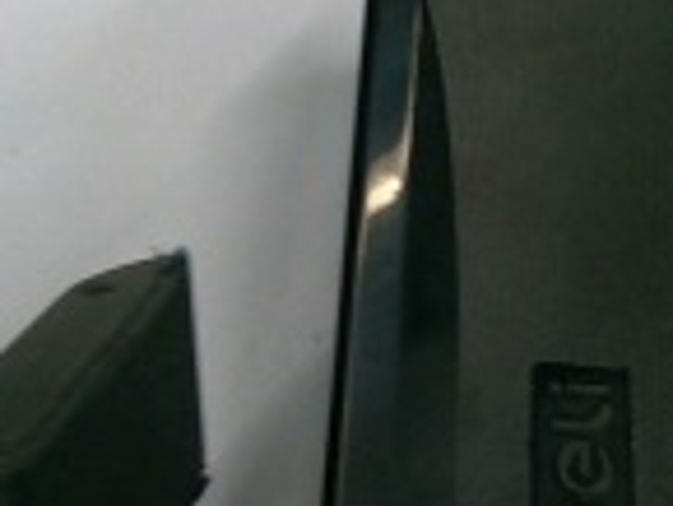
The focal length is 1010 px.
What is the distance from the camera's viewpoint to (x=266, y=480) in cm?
12.5

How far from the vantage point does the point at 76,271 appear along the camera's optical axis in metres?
0.136

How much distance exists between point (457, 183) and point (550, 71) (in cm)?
1.8

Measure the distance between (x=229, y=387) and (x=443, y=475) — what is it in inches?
1.64

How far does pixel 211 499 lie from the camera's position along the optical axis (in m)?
0.125

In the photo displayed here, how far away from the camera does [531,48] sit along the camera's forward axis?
0.114 m

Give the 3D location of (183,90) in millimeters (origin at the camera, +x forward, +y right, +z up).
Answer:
(147, -21, 23)

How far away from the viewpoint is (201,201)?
140 mm

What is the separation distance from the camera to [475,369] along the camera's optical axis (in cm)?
9.9

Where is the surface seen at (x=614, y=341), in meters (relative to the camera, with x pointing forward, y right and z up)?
(0.100, 0.028, -0.009)

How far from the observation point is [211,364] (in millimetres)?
131

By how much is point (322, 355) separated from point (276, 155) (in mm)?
30

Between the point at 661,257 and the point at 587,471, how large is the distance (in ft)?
0.080

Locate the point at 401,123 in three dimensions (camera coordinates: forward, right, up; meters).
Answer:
(0.111, 0.007, 0.014)

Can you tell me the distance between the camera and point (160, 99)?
146 millimetres

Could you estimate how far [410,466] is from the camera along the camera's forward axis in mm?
96

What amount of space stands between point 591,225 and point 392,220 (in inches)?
0.83
